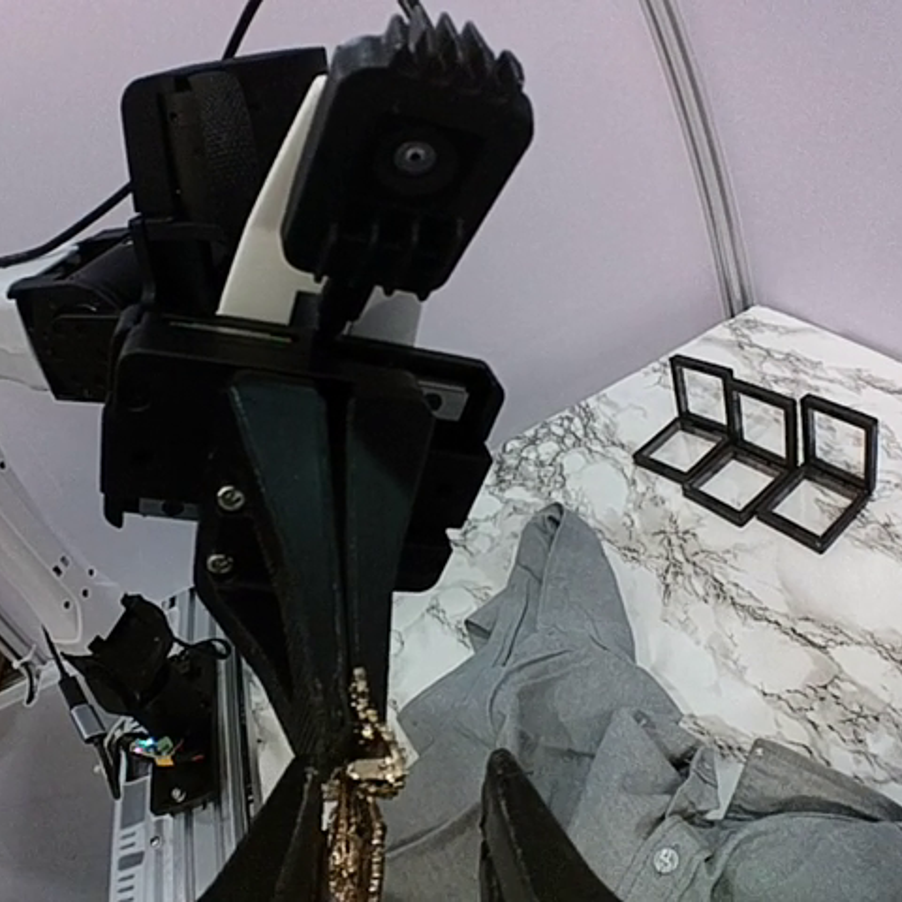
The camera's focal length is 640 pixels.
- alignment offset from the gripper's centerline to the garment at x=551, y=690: right by 9.8 centimeters, then down by 20.4 centimeters
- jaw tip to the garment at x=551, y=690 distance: 30.9 centimeters
